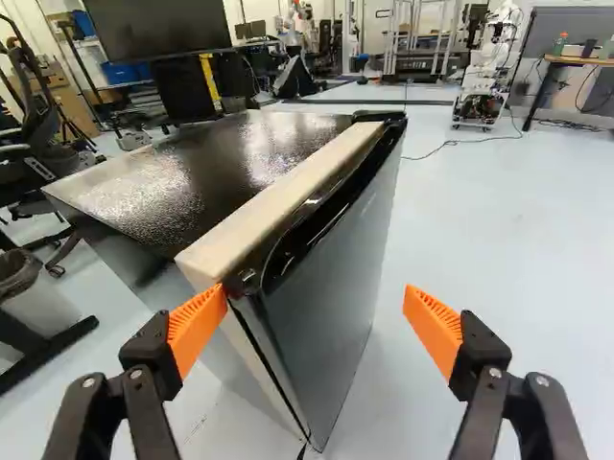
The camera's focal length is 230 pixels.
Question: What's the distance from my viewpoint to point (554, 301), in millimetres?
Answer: Approx. 991 mm

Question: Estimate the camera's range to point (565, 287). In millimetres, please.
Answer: Approx. 1044 mm

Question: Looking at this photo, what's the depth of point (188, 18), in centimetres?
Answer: Approx. 296.3 cm

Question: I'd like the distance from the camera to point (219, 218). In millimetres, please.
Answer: Approx. 229 mm

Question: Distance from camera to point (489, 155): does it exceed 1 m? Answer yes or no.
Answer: Yes

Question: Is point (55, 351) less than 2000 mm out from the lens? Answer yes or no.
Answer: Yes

